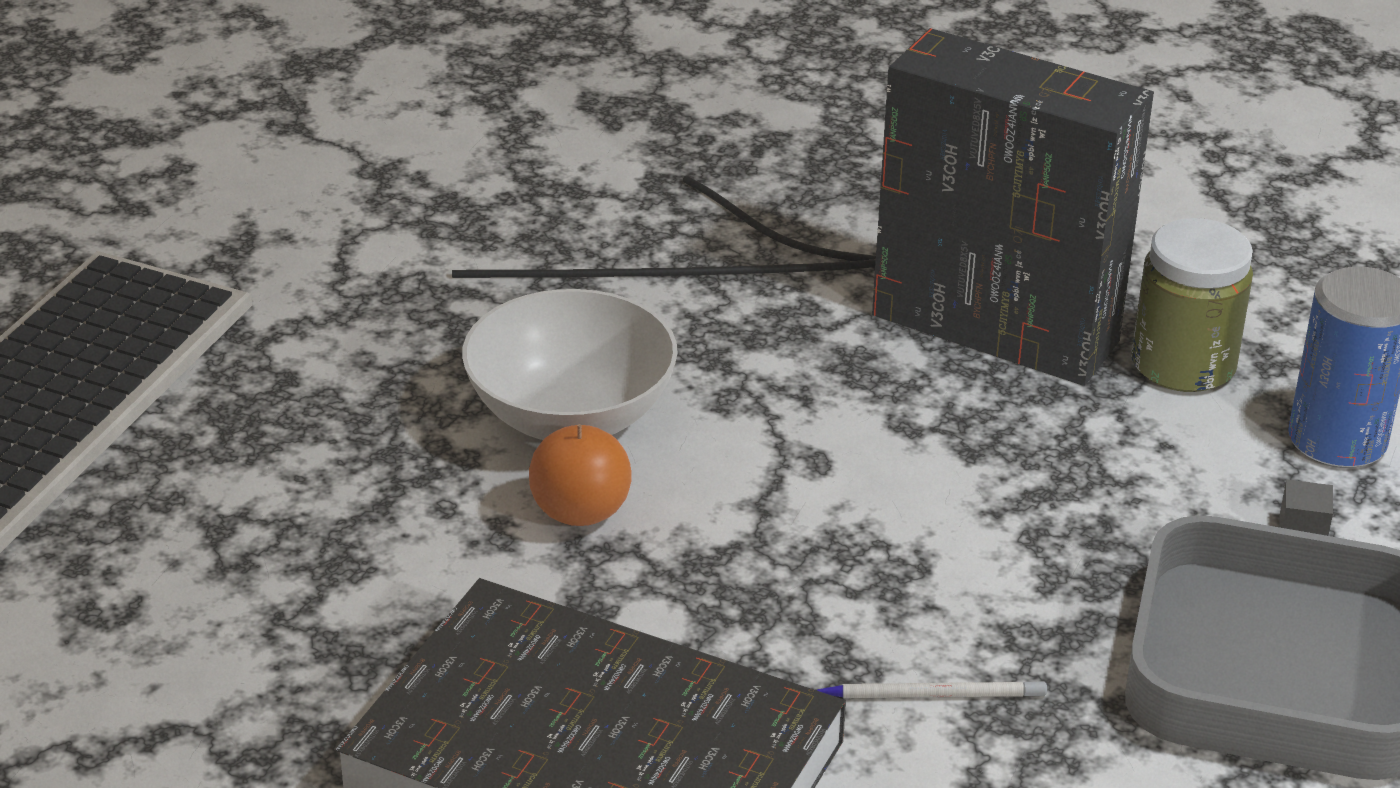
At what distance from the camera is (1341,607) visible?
5.236 feet

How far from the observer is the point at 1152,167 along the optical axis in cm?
201.2

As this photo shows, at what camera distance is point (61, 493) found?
1.67 m

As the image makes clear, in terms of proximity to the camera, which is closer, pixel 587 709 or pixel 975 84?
pixel 587 709

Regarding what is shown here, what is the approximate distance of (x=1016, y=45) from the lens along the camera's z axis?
85.22 inches

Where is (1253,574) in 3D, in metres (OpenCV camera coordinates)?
(0.347, 0.113, 1.620)

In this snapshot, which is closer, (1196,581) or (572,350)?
(1196,581)

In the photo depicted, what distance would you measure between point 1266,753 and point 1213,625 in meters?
0.11

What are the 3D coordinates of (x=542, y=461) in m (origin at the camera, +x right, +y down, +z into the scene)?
(-0.099, 0.042, 1.625)

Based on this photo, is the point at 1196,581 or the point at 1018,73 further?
the point at 1018,73

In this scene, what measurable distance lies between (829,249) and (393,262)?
320 mm

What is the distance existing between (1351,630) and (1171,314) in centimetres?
26.7

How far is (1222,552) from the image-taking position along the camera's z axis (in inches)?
63.71

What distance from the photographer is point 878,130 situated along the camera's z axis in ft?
6.73

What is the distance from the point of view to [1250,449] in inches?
68.00

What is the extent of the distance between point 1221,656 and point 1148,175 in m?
0.55

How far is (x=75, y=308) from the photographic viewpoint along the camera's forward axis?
1809mm
